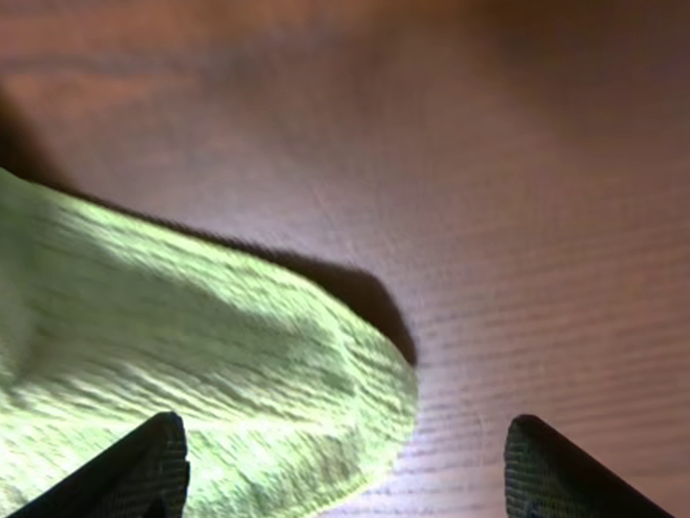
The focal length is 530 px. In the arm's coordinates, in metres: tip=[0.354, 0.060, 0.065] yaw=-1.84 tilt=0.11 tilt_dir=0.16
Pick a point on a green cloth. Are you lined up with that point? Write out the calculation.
Green cloth: pixel (35, 320)
Going straight down, the gripper lands at: (354, 293)
Error right in the image ≈ -0.096 m
Error up in the image ≈ -0.005 m
Image right, in the arm's axes = (cos(yaw), sin(yaw)) = (cos(-1.84), sin(-1.84)) = (-0.266, -0.964)
Image up, in the arm's axes = (-sin(yaw), cos(yaw)) = (0.964, -0.266)
Move = error right * image right + error up * image up = -0.096 * (-0.266, -0.964) + (-0.005) * (0.964, -0.266) = (0.021, 0.094) m
New position = tip + move = (0.354, 0.060) + (0.021, 0.094) = (0.375, 0.154) m
Distance to move = sqrt(0.021^2 + 0.094^2) = 0.096 m
Lined up (within 0.02 m)? 0.096 >= 0.02, so no
